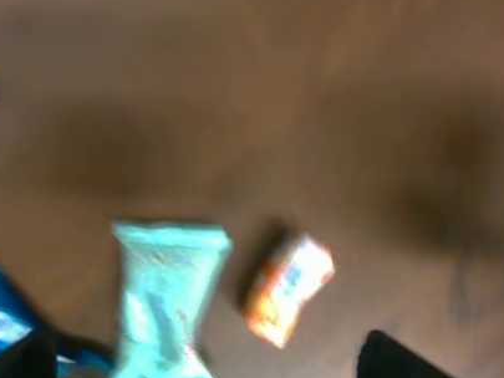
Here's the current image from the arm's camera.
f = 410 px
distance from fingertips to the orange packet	19.5cm
